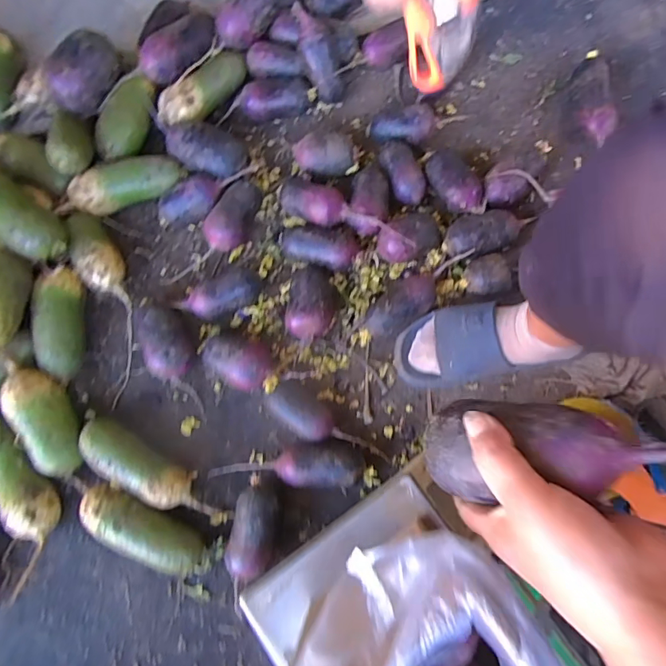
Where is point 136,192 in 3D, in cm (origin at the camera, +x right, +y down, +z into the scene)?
(-29.7, -21.2, 67.8)

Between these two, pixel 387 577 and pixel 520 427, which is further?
pixel 387 577

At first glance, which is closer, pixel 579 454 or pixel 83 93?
pixel 579 454

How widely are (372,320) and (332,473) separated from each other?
0.209 metres

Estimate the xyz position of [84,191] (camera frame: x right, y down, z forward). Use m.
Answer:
(-0.367, -0.209, 0.661)

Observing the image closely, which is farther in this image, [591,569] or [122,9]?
[122,9]

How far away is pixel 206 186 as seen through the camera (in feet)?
2.193

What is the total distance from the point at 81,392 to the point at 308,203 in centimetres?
43.0

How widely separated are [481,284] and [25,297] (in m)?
0.624

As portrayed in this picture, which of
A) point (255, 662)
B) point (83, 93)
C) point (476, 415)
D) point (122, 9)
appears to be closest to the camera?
point (476, 415)

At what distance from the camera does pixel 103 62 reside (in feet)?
2.142

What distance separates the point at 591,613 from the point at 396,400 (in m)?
0.433

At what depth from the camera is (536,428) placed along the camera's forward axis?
261 millimetres

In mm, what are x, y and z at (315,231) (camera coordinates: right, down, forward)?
(-25, -142, 630)

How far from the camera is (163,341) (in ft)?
1.980

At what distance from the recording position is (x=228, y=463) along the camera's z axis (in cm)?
61.7

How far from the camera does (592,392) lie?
0.604m

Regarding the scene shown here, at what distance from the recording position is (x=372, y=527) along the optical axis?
0.504 meters

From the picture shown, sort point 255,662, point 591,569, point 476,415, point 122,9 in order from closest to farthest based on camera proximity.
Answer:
point 591,569 < point 476,415 < point 255,662 < point 122,9

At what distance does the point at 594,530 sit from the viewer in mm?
221

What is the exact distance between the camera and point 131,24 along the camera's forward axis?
0.802 m

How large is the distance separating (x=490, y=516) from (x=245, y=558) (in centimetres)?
38.2

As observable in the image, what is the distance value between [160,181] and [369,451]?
50.2 cm
